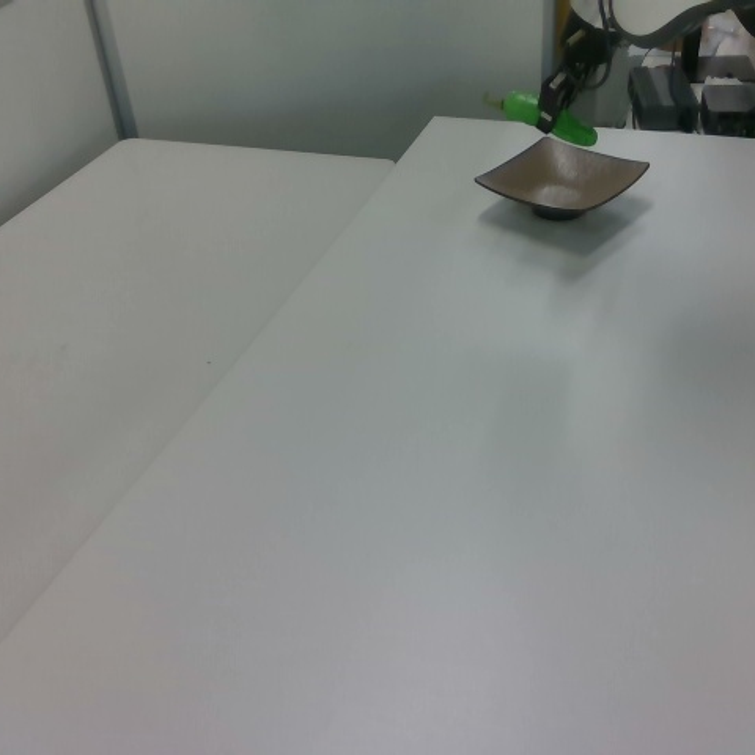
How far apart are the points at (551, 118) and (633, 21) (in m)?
0.28
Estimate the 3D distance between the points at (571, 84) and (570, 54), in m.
0.05
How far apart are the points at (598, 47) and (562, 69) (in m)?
0.06
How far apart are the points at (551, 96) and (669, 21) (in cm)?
25.3
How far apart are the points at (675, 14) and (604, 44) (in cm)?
19.6
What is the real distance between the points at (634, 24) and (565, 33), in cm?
19.7
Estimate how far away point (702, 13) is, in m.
1.02
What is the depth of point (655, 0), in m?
1.03
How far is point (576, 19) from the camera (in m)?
1.22
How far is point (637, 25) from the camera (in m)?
1.05
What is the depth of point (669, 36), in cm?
105.4
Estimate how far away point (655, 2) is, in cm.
103.0
